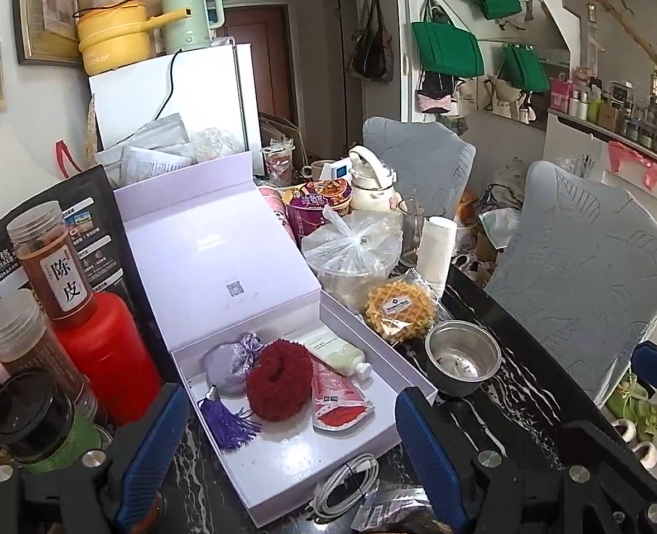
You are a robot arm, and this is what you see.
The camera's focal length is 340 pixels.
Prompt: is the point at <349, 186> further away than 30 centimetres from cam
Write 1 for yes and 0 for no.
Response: 1

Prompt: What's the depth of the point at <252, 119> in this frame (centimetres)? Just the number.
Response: 103.6

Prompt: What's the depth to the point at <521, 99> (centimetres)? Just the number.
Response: 205.7

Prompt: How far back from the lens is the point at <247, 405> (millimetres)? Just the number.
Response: 375

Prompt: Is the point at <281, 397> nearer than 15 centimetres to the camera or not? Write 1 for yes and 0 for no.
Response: 0

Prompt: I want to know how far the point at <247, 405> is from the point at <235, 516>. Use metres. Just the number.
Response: 0.139

